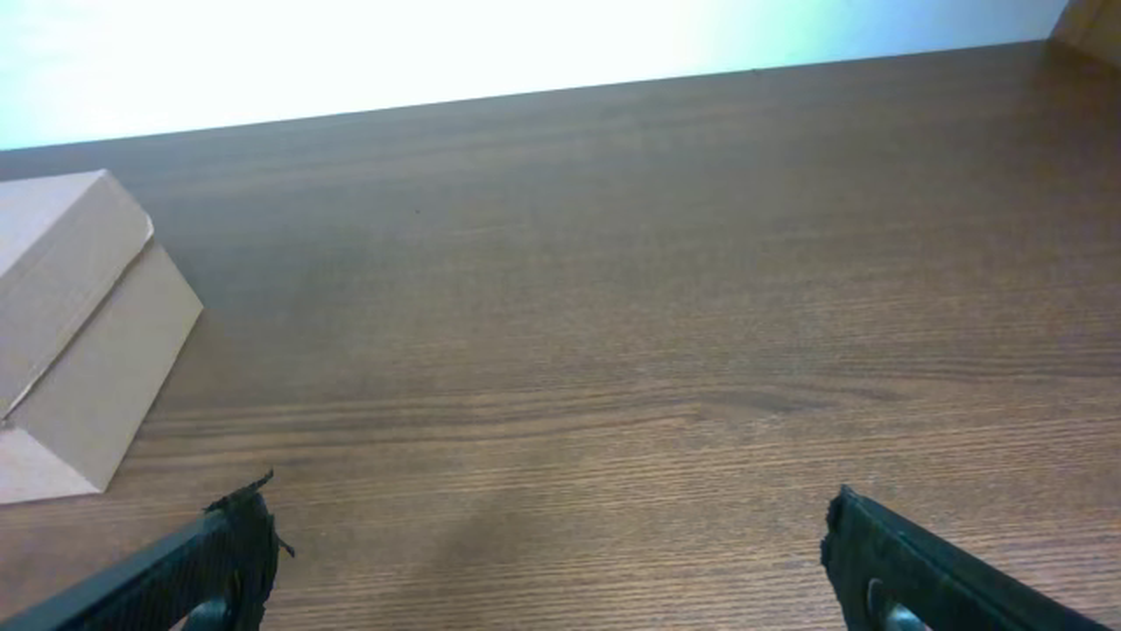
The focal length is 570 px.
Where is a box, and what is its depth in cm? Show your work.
Location: (98, 304)
Opposite edges: (100, 172), (100, 489)
Size in pixels = 489 − 172 = 317 px
Physical size ≈ 15.8 cm
Distance from the camera = focal length × physical size / size in pixels = 570 × 15.8 / 317 = 28.4 cm
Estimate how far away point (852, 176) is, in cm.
42.2
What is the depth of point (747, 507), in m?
0.241
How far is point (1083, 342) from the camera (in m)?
0.291
